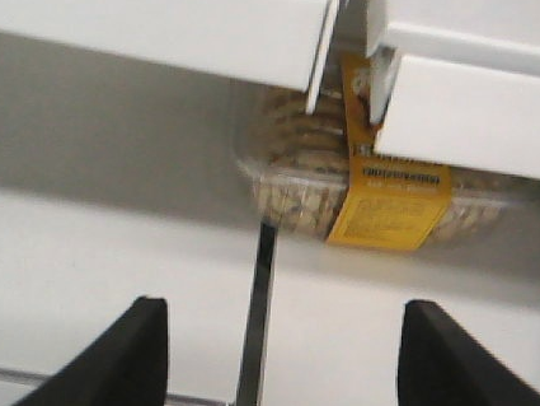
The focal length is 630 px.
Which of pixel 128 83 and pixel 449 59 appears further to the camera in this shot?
pixel 128 83

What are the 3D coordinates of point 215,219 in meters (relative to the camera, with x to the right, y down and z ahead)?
(-0.044, 0.014, 0.509)

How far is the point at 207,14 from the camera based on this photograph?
193 millimetres

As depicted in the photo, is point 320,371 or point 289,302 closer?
point 320,371

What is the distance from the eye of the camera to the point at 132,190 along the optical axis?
0.517 m

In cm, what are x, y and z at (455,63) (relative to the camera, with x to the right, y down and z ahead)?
(5.2, -3.9, 17.4)

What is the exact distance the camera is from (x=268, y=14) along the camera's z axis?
0.192m

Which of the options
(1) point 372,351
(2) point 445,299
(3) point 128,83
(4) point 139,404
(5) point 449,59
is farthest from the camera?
(3) point 128,83

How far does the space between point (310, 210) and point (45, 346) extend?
204 mm

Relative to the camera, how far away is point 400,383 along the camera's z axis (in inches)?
4.67

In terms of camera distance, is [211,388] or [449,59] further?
[211,388]

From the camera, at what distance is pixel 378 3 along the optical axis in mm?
191

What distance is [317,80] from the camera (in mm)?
199

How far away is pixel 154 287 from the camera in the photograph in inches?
18.11

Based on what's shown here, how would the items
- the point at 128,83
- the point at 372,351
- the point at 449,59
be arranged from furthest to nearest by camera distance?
the point at 128,83
the point at 372,351
the point at 449,59

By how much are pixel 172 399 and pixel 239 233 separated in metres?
0.139

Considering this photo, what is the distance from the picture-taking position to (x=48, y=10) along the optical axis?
0.645 ft

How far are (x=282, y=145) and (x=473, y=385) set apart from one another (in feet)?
1.215

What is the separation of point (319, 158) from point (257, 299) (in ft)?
0.388

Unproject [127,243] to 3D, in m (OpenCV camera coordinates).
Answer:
(-0.108, 0.031, 0.482)

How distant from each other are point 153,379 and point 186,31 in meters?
0.124

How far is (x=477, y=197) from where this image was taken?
1.438 ft

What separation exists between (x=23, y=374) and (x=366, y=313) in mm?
237
